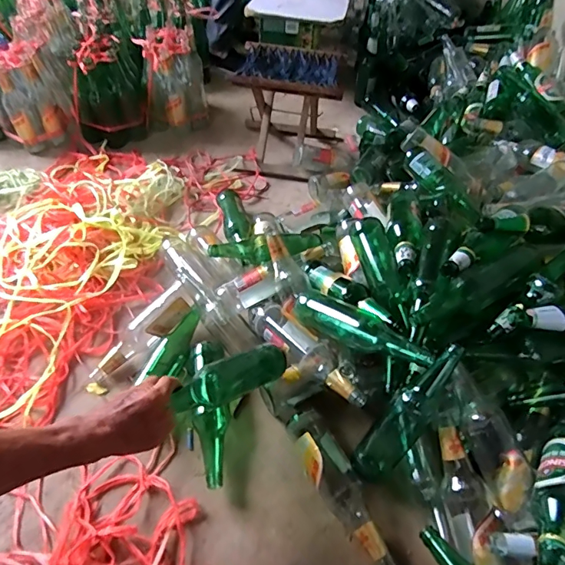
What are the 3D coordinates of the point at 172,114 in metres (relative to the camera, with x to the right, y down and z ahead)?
(-0.375, -0.571, 1.536)

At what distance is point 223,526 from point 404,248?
566mm

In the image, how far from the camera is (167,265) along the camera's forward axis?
1.110 metres

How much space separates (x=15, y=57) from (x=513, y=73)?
58.94 inches

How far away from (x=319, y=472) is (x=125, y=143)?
1.270 meters

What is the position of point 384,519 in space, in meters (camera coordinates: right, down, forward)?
(0.168, 0.389, 0.741)

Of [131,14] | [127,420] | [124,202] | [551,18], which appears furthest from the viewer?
[131,14]

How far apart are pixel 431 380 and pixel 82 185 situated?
103.6 cm

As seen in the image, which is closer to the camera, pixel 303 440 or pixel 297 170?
pixel 303 440

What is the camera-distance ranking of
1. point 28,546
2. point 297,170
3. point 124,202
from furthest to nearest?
point 297,170, point 124,202, point 28,546

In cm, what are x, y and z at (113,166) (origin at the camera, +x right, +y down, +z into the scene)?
(-52.9, -36.5, 141.5)

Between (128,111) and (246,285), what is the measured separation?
0.950 m

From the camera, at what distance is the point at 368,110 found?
5.844 feet

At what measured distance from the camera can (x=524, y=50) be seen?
1.579 m

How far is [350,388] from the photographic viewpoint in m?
0.752

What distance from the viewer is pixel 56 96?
143.9 cm

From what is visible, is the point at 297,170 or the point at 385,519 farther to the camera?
the point at 297,170

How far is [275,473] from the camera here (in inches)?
30.39

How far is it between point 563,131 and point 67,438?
1.364 meters

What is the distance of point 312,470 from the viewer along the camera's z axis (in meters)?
0.739

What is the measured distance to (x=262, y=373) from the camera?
2.616ft

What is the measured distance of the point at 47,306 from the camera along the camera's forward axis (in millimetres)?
973
